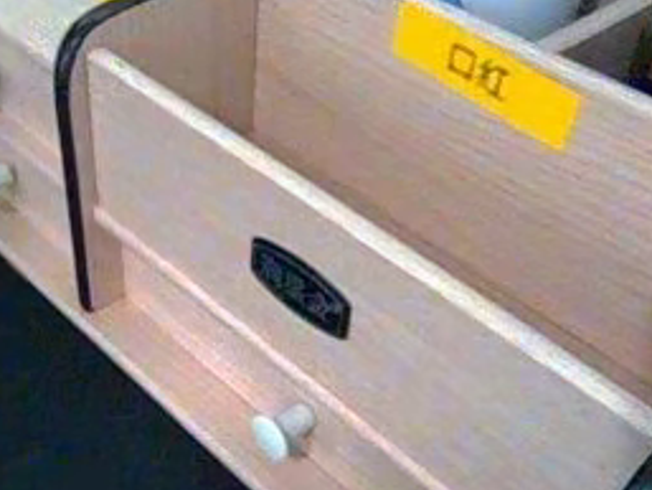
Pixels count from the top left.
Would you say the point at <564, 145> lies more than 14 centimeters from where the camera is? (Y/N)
Y
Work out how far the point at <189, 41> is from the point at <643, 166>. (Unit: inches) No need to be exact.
5 inches
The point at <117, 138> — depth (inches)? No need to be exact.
10 inches
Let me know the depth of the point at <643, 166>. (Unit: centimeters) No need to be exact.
21 centimeters
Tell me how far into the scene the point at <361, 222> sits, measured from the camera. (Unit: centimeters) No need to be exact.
20 centimeters
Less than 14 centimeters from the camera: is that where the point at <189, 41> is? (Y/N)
N
